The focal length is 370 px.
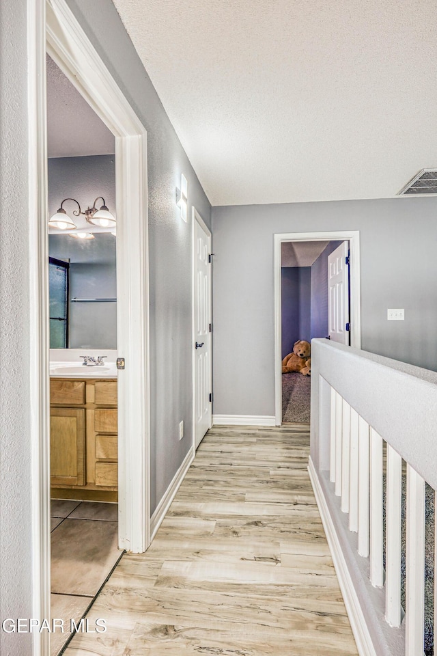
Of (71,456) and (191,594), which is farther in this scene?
(71,456)

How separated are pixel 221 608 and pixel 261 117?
8.38 ft

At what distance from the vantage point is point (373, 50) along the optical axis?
1.73 meters

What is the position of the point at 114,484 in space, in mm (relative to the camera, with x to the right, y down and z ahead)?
(-606, 912, 2152)

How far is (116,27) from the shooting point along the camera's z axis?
1480mm

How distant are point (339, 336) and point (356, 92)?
8.40 ft

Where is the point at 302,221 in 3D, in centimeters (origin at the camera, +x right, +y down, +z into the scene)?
(88, -111, 386)

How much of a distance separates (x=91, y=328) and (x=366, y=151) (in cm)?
240

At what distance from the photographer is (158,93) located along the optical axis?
204 centimetres

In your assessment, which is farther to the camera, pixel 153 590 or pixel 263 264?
pixel 263 264

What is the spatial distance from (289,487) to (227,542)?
2.39ft

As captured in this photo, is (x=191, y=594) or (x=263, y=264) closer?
(x=191, y=594)

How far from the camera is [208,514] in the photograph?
83.9 inches

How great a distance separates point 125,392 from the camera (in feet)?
5.86

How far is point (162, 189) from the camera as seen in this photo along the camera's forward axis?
7.00 ft

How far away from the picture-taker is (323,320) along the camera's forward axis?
21.6 feet

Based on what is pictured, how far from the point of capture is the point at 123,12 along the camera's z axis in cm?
149

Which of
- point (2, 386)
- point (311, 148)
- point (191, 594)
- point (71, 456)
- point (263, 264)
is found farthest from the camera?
point (263, 264)

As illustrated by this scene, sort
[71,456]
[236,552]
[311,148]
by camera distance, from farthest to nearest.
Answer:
[311,148]
[71,456]
[236,552]

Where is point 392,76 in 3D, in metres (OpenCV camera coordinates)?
(0.90, -1.30, 1.91)

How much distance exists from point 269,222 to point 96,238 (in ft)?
6.23

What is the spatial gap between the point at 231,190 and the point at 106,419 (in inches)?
95.5

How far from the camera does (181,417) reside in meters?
2.59
